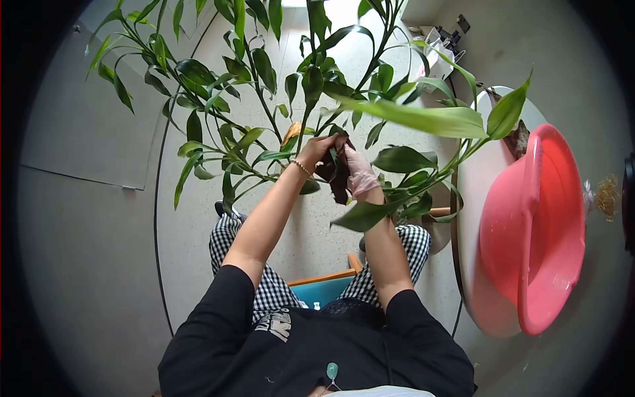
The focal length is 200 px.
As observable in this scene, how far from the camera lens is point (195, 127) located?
1.282 feet

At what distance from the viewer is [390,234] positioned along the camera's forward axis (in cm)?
38.0

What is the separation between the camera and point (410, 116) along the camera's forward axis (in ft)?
0.41

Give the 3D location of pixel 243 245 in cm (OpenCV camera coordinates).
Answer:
(-14.0, 6.7, 30.5)

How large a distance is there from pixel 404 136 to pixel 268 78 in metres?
0.85

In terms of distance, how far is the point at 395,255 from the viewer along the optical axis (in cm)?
36.1

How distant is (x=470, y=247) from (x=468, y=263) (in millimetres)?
30

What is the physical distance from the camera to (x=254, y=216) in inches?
12.96

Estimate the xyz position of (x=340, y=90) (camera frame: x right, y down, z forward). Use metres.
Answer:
(0.025, -0.261, 0.412)

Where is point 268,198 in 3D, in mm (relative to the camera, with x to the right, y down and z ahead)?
(-106, -9, 347)

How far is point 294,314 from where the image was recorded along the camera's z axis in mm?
305

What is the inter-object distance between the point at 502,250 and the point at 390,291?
214mm

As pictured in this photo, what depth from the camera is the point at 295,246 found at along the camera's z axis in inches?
39.82

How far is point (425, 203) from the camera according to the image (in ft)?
1.08

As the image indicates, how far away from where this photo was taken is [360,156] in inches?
16.63
